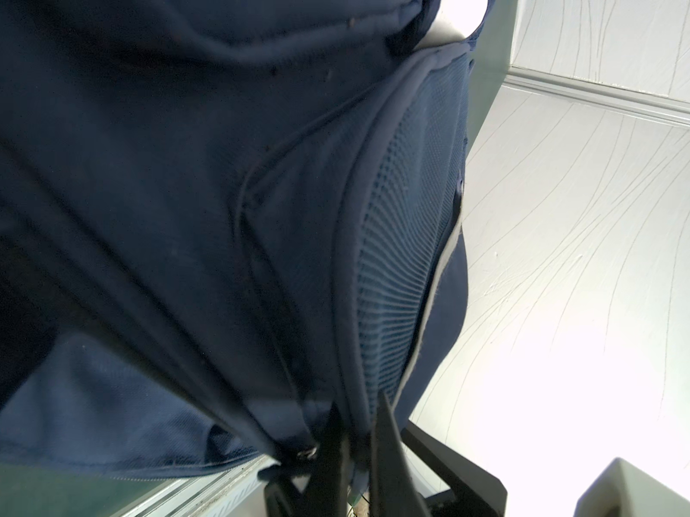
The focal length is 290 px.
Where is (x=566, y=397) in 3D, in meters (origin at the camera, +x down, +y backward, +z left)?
(0.280, -0.614, -0.479)

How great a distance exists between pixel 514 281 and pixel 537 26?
0.49m

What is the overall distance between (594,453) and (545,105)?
721mm

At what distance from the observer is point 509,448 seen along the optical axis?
65.8 centimetres

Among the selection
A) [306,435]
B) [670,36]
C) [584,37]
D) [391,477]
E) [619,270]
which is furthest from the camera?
[619,270]

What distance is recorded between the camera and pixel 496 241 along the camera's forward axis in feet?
2.28

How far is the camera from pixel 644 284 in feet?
1.87

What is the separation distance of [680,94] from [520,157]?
0.910 ft

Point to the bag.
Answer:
(169,179)

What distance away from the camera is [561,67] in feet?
1.98

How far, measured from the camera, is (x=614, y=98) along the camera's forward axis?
592 millimetres

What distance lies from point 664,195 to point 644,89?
0.20 m

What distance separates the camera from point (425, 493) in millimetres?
460

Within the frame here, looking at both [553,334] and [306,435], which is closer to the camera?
[306,435]

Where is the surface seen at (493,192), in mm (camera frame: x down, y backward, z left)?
(-153, -702, -367)

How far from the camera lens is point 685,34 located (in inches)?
17.15

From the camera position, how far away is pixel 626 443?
0.56 m

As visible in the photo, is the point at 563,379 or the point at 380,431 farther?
the point at 563,379
